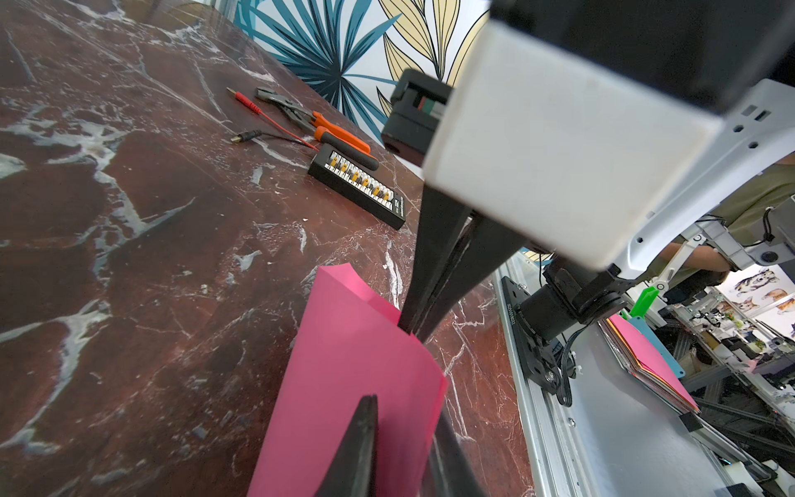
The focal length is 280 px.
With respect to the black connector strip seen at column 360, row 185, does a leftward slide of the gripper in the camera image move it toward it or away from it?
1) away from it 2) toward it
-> 2) toward it
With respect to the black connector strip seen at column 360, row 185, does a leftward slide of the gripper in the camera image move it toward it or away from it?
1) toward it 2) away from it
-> 1) toward it
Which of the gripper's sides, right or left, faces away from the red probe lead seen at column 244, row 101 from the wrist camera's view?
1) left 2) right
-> 2) right
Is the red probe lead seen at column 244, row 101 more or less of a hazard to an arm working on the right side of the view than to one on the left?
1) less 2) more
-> 1) less
